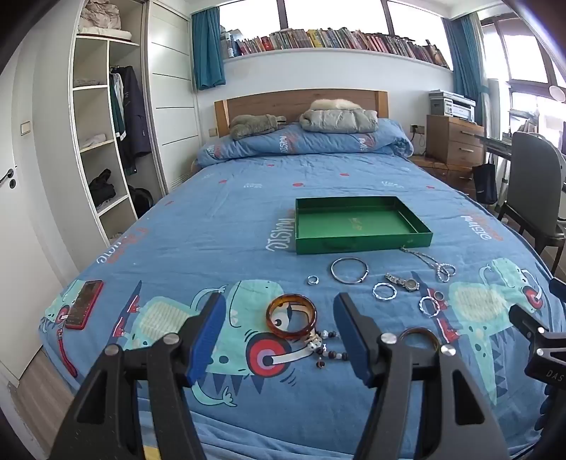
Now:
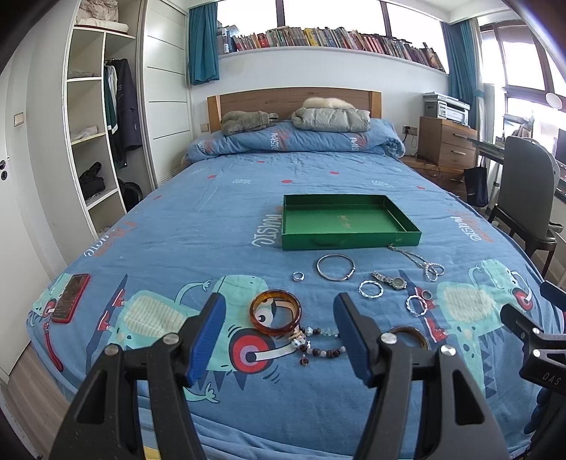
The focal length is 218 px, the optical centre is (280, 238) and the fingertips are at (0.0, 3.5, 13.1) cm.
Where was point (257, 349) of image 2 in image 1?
[274, 353]
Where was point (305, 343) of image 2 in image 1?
[321, 346]
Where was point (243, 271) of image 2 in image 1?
[258, 276]
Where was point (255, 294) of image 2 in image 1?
[270, 298]
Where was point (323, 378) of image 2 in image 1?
[338, 381]
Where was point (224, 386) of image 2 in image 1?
[241, 390]
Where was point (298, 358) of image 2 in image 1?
[314, 361]
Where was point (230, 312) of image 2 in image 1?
[245, 317]
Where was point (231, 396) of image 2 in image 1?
[249, 400]
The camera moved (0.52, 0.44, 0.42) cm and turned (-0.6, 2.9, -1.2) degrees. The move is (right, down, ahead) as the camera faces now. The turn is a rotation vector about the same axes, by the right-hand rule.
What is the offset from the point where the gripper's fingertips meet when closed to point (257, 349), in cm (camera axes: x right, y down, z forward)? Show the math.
In image 1: (274, 353)
Lens distortion: too large to triangulate
Depth ≈ 25.8 cm
Right of the camera ≈ -2.9 cm
Down from the camera ≈ 14.6 cm
Offset = (right, down, depth) − fingertips = (-2.9, 14.6, 25.8) − (0.0, 3.5, 13.1) = (-2.9, 11.1, 12.7) cm
If I closed now, would that point be between the fingertips? no
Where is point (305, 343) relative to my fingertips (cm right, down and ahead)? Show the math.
In image 1: (321, 346)
Lens distortion: too large to triangulate
Depth ≈ 26.1 cm
Right of the camera ≈ 3.4 cm
Down from the camera ≈ 13.8 cm
Offset = (right, down, depth) − fingertips = (3.4, 13.8, 26.1) − (0.0, 3.5, 13.1) = (3.4, 10.3, 13.0) cm
If I closed now, would that point be between the fingertips? no
